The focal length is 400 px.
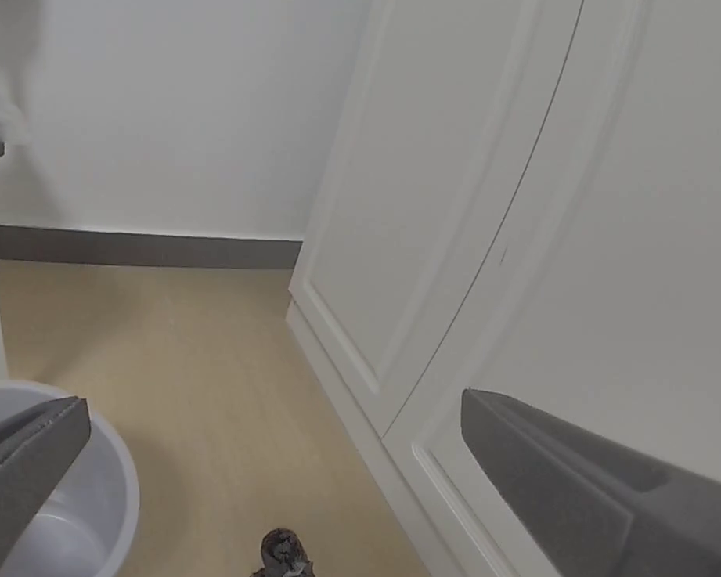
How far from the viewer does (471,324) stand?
499 millimetres

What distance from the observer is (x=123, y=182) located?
29.81 inches

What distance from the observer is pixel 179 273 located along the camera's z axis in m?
0.942

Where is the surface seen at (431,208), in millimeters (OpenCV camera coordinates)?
(97, -104, 544)

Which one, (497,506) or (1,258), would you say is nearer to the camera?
(497,506)

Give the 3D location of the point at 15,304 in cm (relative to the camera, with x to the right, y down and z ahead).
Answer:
(-67.3, 6.5, 62.7)

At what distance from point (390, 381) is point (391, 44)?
52.2 cm

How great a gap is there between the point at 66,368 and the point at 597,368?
2.471 feet

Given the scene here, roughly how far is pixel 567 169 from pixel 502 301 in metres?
0.157

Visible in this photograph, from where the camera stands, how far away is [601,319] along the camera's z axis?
372 mm

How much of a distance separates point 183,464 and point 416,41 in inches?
28.41

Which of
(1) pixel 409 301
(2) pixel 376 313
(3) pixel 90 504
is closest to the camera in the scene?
(3) pixel 90 504

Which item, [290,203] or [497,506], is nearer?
[497,506]

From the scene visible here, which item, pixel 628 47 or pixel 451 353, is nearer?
pixel 628 47

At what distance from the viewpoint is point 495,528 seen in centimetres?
46.7

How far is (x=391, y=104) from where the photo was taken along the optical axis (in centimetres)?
58.9

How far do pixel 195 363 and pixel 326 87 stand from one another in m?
0.678

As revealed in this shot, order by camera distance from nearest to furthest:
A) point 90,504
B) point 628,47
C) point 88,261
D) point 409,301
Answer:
point 628,47 → point 90,504 → point 409,301 → point 88,261

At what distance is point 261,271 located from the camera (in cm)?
109.8

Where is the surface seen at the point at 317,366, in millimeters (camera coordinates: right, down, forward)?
(-84, 159, 836)

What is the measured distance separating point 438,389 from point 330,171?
430 millimetres

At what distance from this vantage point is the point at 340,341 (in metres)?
0.728

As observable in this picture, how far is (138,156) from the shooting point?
742mm
